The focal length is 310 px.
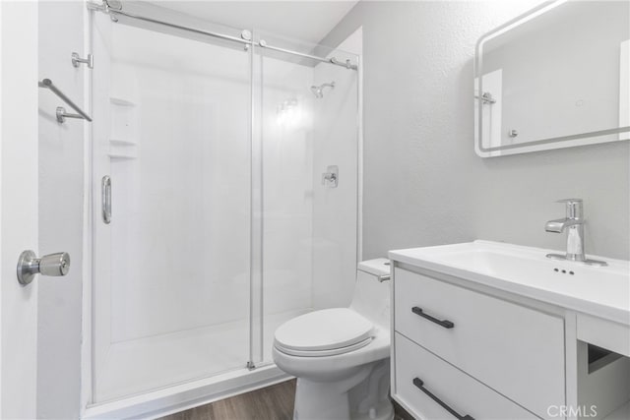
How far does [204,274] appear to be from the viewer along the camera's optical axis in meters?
2.29

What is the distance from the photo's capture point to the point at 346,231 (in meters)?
2.15

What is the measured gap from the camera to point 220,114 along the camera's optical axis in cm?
228

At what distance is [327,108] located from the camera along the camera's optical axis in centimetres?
223

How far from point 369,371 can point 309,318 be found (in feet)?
1.20

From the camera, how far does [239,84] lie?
2.26 m

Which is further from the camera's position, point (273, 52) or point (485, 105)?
point (273, 52)

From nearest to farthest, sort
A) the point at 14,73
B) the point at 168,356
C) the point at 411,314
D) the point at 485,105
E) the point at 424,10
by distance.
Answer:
the point at 14,73
the point at 411,314
the point at 485,105
the point at 424,10
the point at 168,356

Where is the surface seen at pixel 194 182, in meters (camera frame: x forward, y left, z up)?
(2.26, 0.89, 0.20)

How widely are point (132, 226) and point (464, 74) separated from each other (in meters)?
2.15

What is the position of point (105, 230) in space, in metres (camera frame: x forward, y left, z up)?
(1.85, 1.26, -0.12)

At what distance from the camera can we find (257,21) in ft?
7.36

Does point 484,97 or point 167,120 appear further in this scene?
point 167,120

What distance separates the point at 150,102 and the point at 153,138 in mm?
236

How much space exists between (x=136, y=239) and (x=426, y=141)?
6.40 feet

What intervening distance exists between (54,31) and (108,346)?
70.0 inches

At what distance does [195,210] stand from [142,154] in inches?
20.2

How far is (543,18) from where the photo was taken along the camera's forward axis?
1.04 meters

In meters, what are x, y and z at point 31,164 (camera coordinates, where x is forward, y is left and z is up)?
(0.56, 0.52, 0.08)

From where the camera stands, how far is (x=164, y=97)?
7.03 feet

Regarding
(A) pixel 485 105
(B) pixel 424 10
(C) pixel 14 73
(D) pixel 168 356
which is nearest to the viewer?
(C) pixel 14 73

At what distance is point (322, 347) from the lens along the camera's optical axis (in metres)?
1.25

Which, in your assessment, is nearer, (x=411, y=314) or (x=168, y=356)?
(x=411, y=314)
